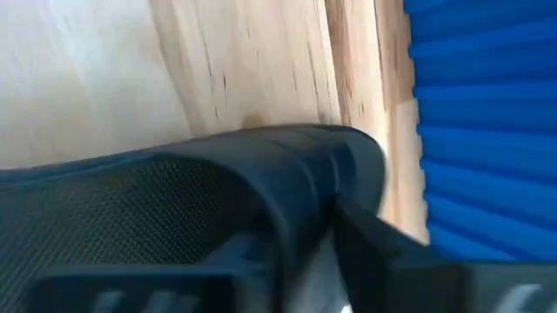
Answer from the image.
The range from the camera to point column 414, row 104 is 227 mm.
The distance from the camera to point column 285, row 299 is 83 mm.
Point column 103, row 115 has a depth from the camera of 113 mm.
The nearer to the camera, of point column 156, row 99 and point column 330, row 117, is point column 156, row 99.
